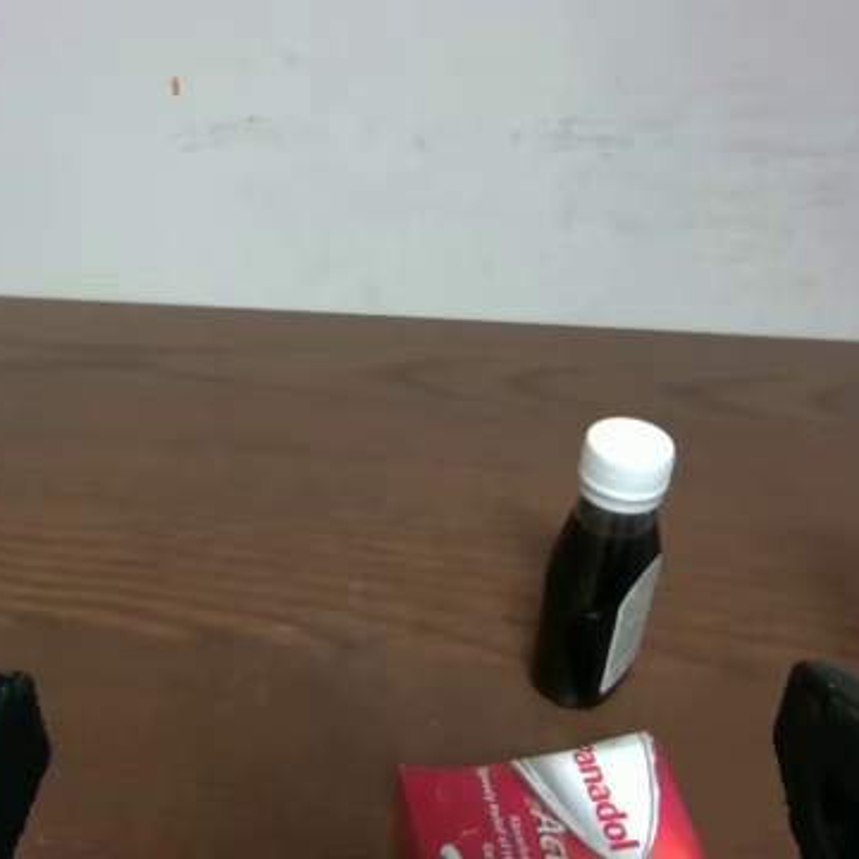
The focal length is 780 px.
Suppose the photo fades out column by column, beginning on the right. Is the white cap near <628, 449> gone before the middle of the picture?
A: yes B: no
A
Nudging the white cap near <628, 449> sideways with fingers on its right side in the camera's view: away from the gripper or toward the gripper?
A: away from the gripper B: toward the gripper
B
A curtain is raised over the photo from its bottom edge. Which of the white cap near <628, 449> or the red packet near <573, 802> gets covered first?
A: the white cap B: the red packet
B
